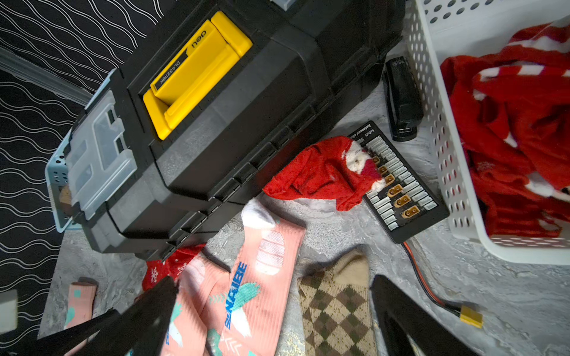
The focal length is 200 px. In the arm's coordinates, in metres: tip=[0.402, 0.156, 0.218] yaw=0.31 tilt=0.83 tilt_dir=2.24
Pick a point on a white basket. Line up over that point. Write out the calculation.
White basket: pixel (473, 32)
Where the gripper would land: (330, 258)
Error right in the image ≈ 0.211 m
Error up in the image ≈ 0.274 m
Image right, in the arm's axes = (cos(yaw), sin(yaw)) = (cos(0.31), sin(0.31)) = (0.952, 0.305)
Image up, in the arm's axes = (-sin(yaw), cos(yaw)) = (-0.305, 0.952)
Move = error right × image right + error up × image up = 0.211 × (0.952, 0.305) + 0.274 × (-0.305, 0.952) = (0.117, 0.325) m
New position = tip + move = (0.402, 0.156) + (0.117, 0.325) = (0.519, 0.481) m
Length of the move = √(0.117² + 0.325²) = 0.345 m
Lined up before the move (within 0.02 m)? 0.345 ≥ 0.02, so no
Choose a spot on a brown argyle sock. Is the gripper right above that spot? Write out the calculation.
Brown argyle sock: pixel (333, 291)
Where the gripper would land: (330, 258)
Error right in the image ≈ 0.004 m
Error up in the image ≈ -0.035 m
Image right, in the arm's axes = (cos(yaw), sin(yaw)) = (cos(0.31), sin(0.31)) = (0.952, 0.305)
Image up, in the arm's axes = (-sin(yaw), cos(yaw)) = (-0.305, 0.952)
Move = error right × image right + error up × image up = 0.004 × (0.952, 0.305) + (-0.035) × (-0.305, 0.952) = (0.014, -0.032) m
New position = tip + move = (0.402, 0.156) + (0.014, -0.032) = (0.416, 0.124) m
Length of the move = √(0.014² + (-0.032)²) = 0.035 m
Lined up (within 0.02 m)? 0.035 ≥ 0.02, so no
